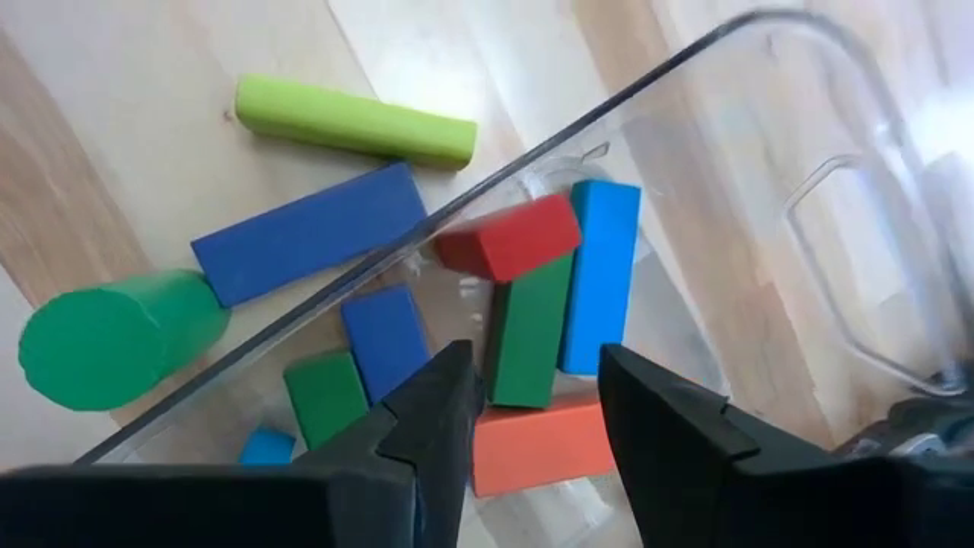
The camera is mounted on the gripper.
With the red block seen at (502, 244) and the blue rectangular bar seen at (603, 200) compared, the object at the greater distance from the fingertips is the blue rectangular bar.
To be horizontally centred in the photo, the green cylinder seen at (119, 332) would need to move right.
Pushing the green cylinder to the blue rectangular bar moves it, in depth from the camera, farther
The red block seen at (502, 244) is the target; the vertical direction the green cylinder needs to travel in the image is up.
